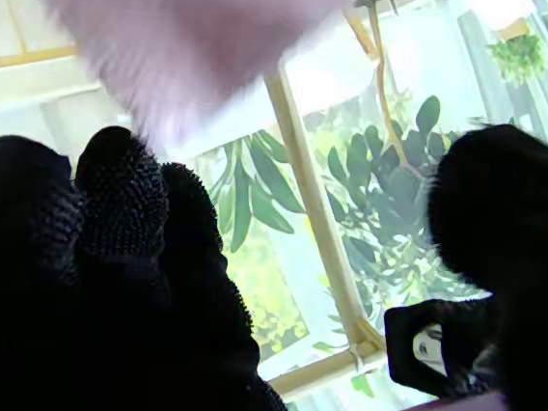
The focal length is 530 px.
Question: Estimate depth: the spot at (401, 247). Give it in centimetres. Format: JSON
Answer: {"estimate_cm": 68.3}

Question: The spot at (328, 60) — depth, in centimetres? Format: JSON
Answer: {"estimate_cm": 63.0}

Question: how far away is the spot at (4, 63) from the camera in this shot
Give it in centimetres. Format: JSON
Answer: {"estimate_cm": 45.0}

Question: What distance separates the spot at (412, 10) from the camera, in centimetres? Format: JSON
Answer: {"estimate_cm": 68.7}

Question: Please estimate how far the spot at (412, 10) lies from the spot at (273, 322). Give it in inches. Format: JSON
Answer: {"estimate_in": 16.2}

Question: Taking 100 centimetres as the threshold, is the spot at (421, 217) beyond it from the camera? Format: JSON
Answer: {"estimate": false}

